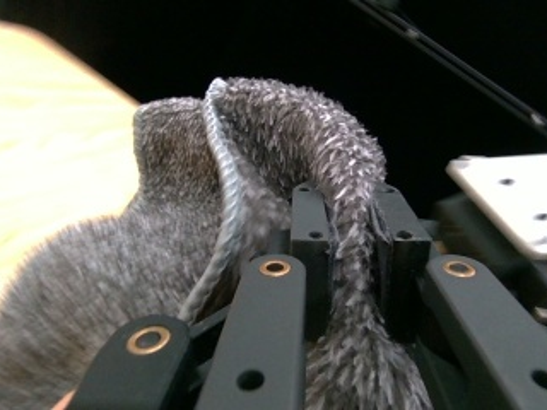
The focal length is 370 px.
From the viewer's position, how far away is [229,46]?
1081 millimetres

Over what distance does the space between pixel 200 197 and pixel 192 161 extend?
0.018 meters

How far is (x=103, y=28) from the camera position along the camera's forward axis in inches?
47.52

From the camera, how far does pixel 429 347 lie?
0.069m

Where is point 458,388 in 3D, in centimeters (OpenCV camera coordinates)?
(3.1, 3.1, 5.9)

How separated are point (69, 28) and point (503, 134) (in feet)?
4.400

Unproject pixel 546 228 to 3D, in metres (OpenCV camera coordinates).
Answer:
(0.104, 0.009, 0.132)

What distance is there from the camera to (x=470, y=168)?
0.156 metres

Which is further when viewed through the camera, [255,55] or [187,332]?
[255,55]

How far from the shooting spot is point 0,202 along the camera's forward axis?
0.280 meters

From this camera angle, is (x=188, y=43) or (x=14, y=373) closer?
(x=14, y=373)

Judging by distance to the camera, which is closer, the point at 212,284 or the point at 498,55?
the point at 212,284

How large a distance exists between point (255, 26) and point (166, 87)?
336 millimetres

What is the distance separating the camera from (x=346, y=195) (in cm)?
9.6

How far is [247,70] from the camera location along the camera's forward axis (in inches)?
42.38

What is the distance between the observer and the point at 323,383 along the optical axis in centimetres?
7.6

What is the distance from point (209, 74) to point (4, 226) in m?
0.944

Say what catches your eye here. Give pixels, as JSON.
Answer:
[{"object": "cloth", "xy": [226, 222]}]
